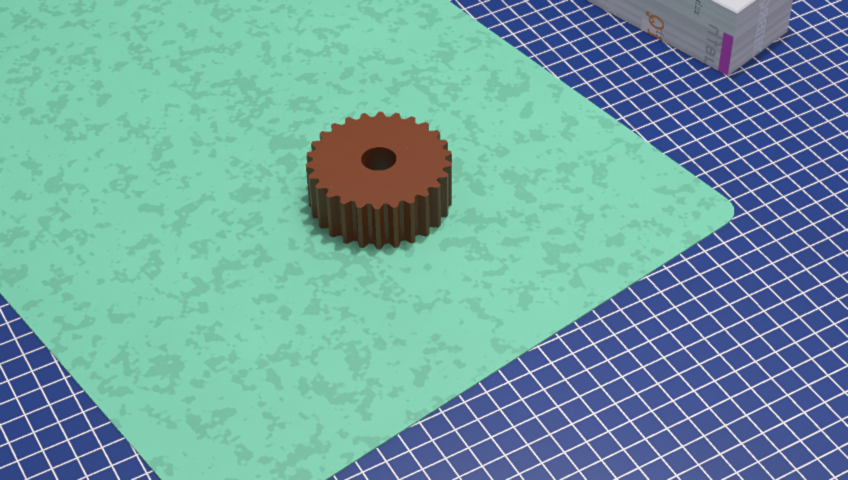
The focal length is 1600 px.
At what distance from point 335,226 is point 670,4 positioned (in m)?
0.200

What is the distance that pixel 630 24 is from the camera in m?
0.769

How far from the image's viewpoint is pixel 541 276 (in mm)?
648

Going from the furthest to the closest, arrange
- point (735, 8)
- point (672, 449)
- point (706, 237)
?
1. point (735, 8)
2. point (706, 237)
3. point (672, 449)

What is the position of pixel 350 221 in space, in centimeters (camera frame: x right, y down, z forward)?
(-3.0, -0.8, 65.5)

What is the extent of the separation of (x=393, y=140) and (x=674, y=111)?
136 millimetres

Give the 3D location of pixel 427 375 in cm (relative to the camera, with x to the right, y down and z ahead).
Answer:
(0.1, 5.2, 61.1)

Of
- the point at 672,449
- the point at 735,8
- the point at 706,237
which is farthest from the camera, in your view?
the point at 735,8

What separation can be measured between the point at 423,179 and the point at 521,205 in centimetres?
4.8

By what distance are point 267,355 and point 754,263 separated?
202 mm

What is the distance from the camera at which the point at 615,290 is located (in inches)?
25.26

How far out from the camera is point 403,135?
0.676 meters

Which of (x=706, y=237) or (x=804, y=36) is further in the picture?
(x=804, y=36)

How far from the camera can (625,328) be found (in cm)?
62.8

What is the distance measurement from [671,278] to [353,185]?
5.31 inches

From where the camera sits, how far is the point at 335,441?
58.9 cm

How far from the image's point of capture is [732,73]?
74.1cm

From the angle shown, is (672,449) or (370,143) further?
(370,143)

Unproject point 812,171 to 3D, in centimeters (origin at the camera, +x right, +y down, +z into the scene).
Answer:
(16.8, -3.0, 69.2)

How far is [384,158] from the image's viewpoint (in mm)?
676

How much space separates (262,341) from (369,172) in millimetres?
86

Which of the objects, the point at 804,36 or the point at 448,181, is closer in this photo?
the point at 448,181

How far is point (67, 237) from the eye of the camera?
66.8 cm
